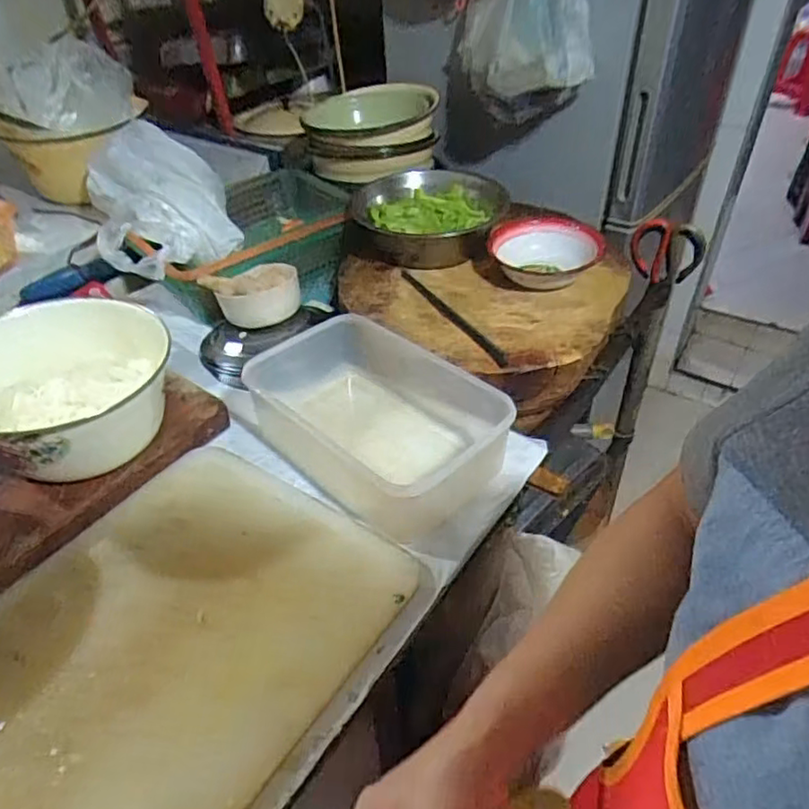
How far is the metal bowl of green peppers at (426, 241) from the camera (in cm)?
92.0
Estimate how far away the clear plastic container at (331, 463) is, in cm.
64.7
